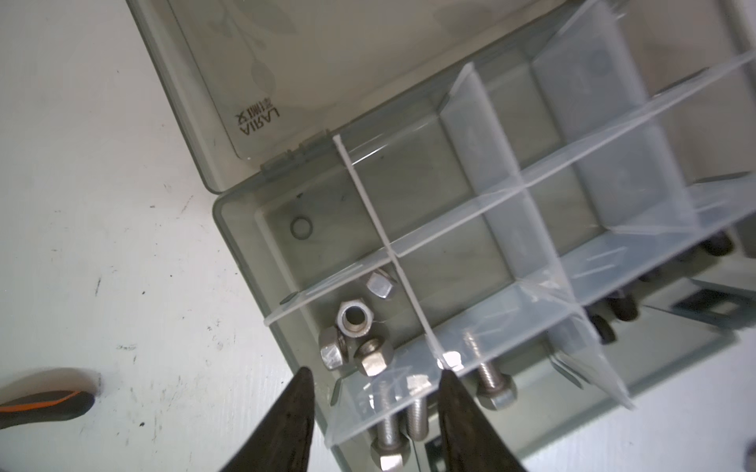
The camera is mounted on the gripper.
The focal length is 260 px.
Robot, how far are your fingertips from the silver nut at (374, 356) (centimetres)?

7.1 centimetres

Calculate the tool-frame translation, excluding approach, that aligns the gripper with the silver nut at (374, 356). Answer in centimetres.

0.2 centimetres to the left, 4.9 centimetres down

